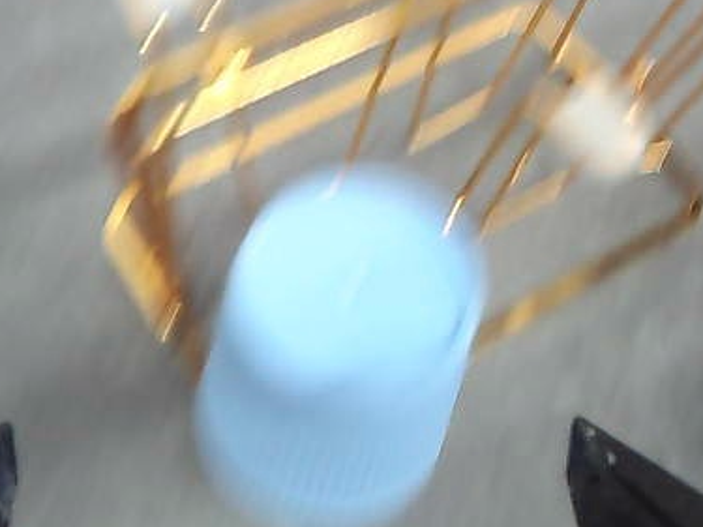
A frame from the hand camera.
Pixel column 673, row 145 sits 0.400 meters from the camera.
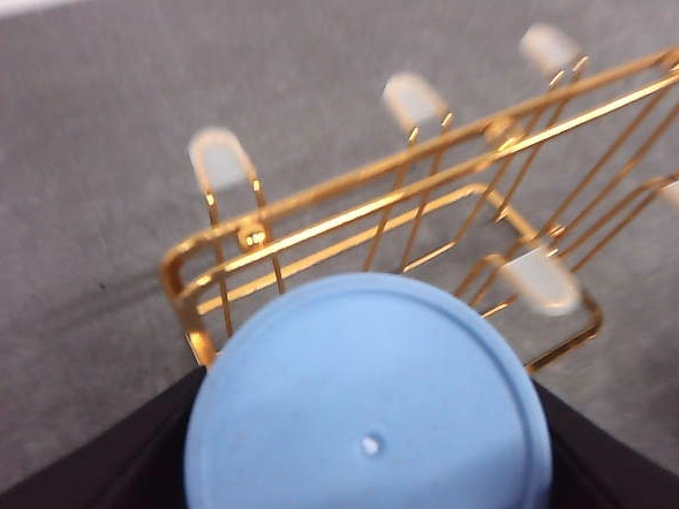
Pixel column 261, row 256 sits 0.146 meters from the camera.
